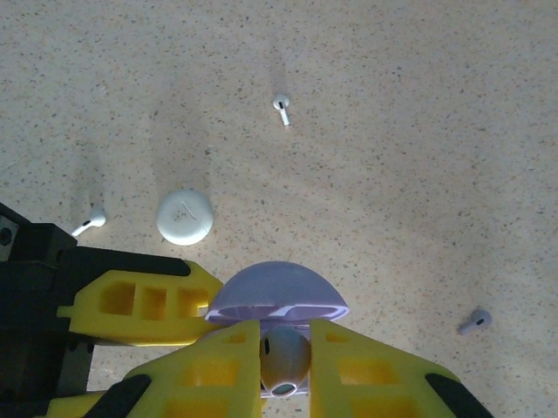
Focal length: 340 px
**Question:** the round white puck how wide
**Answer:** Looks like 0.047 m.

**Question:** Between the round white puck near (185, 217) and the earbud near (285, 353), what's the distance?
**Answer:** Roughly 0.227 m in a straight line.

